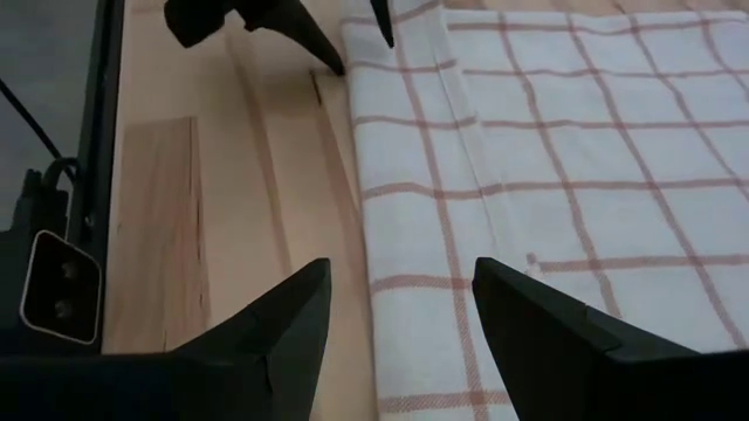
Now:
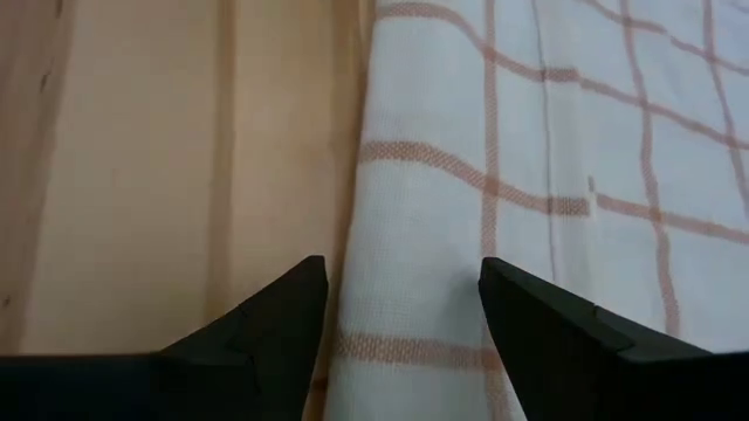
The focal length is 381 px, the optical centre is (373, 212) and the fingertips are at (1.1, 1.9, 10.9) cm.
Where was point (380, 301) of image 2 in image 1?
[396, 373]
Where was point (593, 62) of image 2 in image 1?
[518, 167]
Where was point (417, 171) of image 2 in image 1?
[402, 293]
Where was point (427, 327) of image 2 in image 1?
[427, 385]
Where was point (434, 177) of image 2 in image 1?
[414, 292]
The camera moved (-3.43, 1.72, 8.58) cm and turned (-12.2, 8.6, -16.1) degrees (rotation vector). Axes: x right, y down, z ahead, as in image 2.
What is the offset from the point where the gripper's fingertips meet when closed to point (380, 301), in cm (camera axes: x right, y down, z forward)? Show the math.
Same point in image 1: (396, 373)
Lens distortion: small
Without the rotation = (396, 373) rotated by (12.2, -8.6, 16.1) degrees = (307, 278)
Parallax in x = 307 - 380 = -73 px
Pixels from centre = 307 - 373 = -66 px
Depth = (focal length * move right - pixels from centre * move ahead) / parallax = (381 * (-3.43) - (-66) * 8.58) / (-73) = (-1306.83 - (-566.28)) / (-73) = -740.55 / (-73) = 10.1 cm
Right of the camera = (x - centre x) * depth / focal length = (380 - 373) * 10.1 / 381 = 0.2 cm
Down from the camera = (y - centre y) * depth / focal length = (301 - 212) * 10.1 / 381 = 2.4 cm
Offset = (right, down, depth) - fingertips = (0.2, 2.4, 10.1) - (1.1, 1.9, 10.9) = (-0.9, 0.5, -0.8) cm
Between the fingers? yes
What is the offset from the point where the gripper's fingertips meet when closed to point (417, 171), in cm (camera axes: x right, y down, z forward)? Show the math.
Same point in image 1: (402, 293)
Lens distortion: small
Without the rotation = (402, 293) rotated by (12.2, -8.6, 16.1) degrees = (333, 208)
Parallax in x = 333 - 417 = -84 px
Pixels from centre = 333 - 373 = -40 px
Depth = (focal length * move right - pixels from centre * move ahead) / parallax = (381 * (-3.43) - (-40) * 8.58) / (-84) = (-1306.83 - (-343.2)) / (-84) = -963.63 / (-84) = 11.5 cm
Right of the camera = (x - centre x) * depth / focal length = (417 - 373) * 11.5 / 381 = 1.3 cm
Down from the camera = (y - centre y) * depth / focal length = (171 - 212) * 11.5 / 381 = -1.2 cm
Offset = (right, down, depth) - fingertips = (1.3, -1.2, 11.5) - (1.1, 1.9, 10.9) = (0.2, -3.1, 0.6) cm
Between the fingers? no
